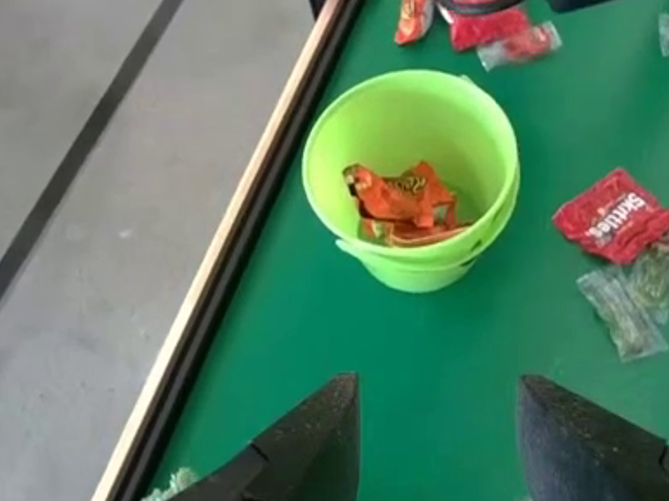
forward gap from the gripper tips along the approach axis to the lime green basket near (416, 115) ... 0.365 m
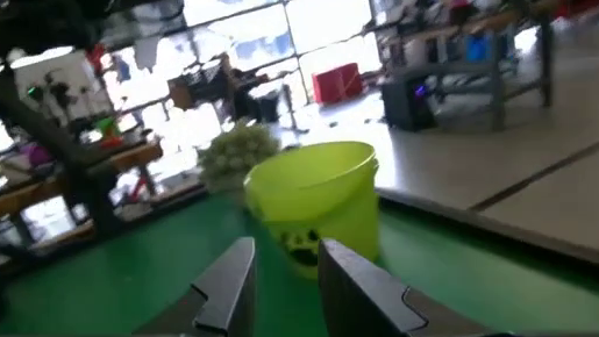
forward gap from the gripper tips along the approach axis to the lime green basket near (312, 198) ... 0.207 m
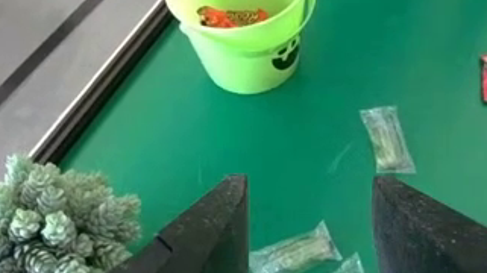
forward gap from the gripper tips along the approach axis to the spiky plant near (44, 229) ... 0.182 m
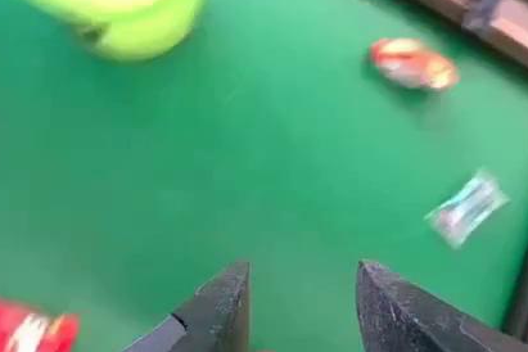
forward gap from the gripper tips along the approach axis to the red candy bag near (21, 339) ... 0.135 m
